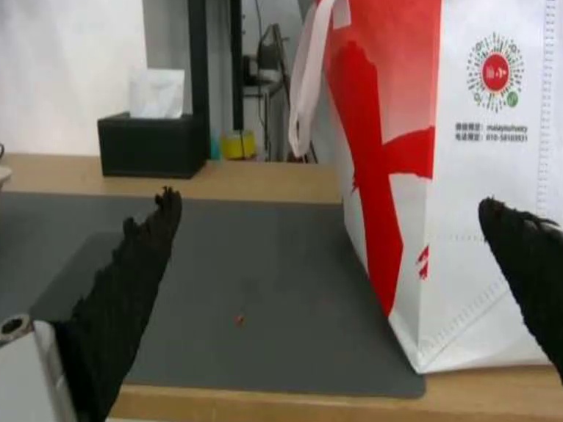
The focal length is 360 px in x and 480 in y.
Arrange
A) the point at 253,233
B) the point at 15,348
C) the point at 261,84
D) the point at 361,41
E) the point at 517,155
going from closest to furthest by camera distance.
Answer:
the point at 15,348
the point at 517,155
the point at 361,41
the point at 253,233
the point at 261,84

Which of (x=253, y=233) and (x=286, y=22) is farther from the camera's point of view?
(x=286, y=22)

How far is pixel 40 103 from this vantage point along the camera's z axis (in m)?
0.96

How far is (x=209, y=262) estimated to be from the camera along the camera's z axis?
1.617 ft

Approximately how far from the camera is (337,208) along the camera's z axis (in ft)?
2.14

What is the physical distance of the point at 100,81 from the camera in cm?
93.4

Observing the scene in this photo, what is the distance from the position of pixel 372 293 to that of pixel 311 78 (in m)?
0.21

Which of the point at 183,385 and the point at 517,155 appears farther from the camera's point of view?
the point at 183,385

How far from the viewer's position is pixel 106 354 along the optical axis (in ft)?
0.27

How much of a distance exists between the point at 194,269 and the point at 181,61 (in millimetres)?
769

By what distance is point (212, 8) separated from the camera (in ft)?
3.97

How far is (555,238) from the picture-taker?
89 millimetres

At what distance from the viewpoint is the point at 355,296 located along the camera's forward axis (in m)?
0.42

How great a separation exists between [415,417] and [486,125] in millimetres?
193

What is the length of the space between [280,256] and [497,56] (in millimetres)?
324

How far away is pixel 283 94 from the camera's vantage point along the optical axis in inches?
105.62

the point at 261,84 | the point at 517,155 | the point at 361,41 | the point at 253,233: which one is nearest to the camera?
the point at 517,155

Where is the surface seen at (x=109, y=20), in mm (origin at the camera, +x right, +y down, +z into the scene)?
(-426, -355, 898)

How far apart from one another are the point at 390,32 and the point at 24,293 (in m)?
0.46

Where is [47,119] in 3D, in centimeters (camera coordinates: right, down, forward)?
(-62.3, -18.2, 97.0)

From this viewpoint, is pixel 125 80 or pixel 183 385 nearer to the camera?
pixel 183 385

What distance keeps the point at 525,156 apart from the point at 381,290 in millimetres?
152

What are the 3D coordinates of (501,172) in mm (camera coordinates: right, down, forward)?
(179, -23, 279)
